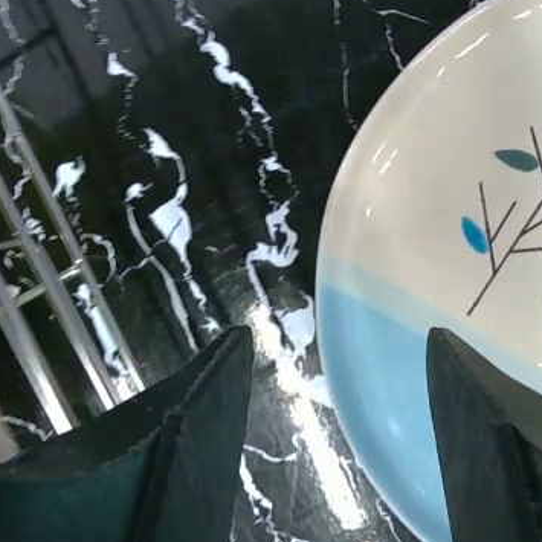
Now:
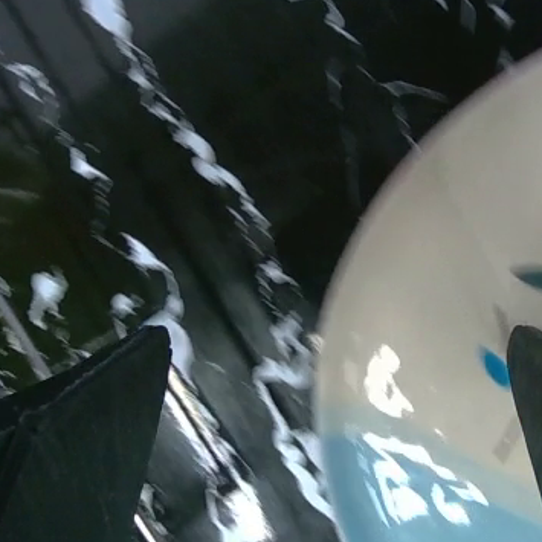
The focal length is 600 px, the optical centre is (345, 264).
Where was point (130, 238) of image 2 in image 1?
[152, 134]
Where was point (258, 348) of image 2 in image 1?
[250, 230]
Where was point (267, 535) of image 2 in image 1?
hidden
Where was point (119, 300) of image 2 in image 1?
[135, 188]
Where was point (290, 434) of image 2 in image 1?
[272, 313]
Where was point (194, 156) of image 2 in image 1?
[216, 63]
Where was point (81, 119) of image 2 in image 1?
[122, 30]
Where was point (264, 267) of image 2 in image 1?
[267, 162]
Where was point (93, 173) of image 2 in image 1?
[127, 75]
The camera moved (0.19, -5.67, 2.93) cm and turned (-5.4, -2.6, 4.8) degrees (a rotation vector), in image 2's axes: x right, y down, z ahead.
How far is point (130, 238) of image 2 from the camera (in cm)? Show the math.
Match in image 1: (152, 134)
Lens distortion: small
With the camera's turn undone = (152, 134) rotated by (5.4, 2.6, -4.8) degrees = (165, 92)
Disparity in y = 92 − 238 = -146 px
Pixels from centre = 92 − 264 = -172 px
Depth = (focal length × move down − pixels from centre × move ahead) / disparity = (600 × (-5.67) − (-172) × 2.93) / (-146) = (-3402 − (-503.96)) / (-146) = -2898.04 / (-146) = 19.8 cm
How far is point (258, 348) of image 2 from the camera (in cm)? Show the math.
Match in image 1: (250, 230)
Lens distortion: small
With the camera's turn undone = (250, 230) rotated by (5.4, 2.6, -4.8) degrees = (272, 180)
Disparity in y = 180 − 348 = -168 px
Pixels from centre = 180 − 264 = -84 px
Depth = (focal length × move down − pixels from centre × move ahead) / disparity = (600 × (-5.67) − (-84) × 2.93) / (-168) = (-3402 − (-246.12)) / (-168) = -3155.88 / (-168) = 18.8 cm
